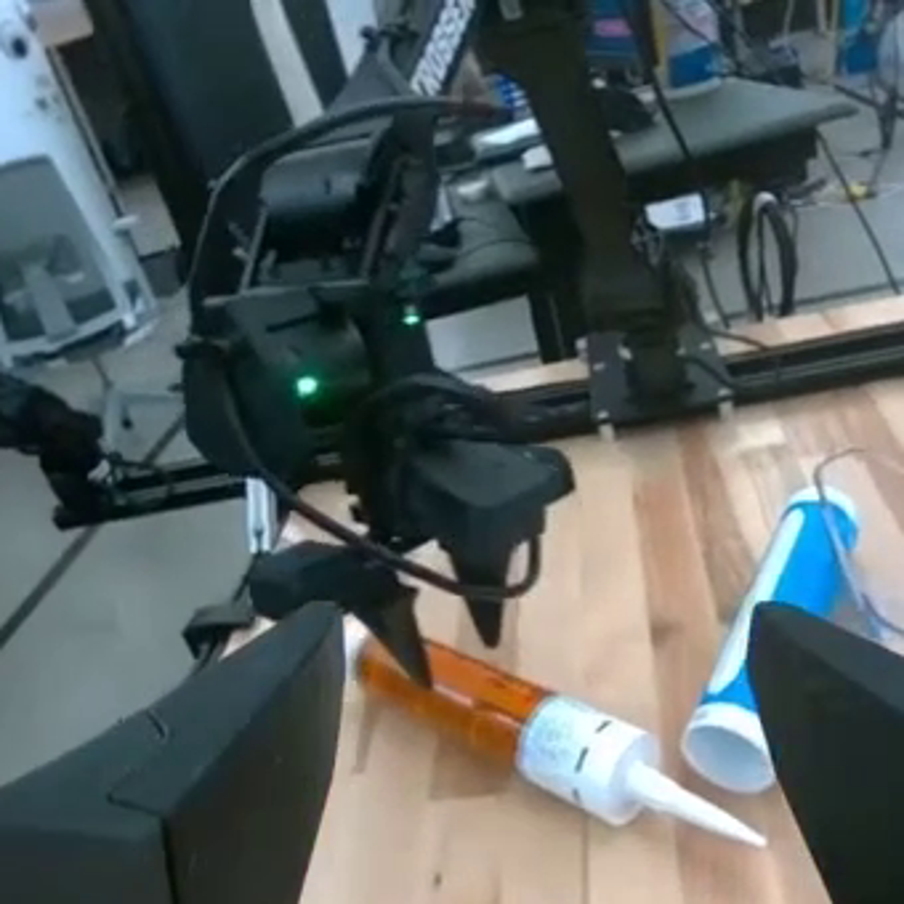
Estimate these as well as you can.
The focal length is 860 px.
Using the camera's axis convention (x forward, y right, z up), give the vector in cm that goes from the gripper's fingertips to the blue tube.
(31.9, 11.7, -11.4)
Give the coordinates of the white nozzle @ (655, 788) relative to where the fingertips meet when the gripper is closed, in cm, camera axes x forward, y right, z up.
(30.9, 8.1, -13.0)
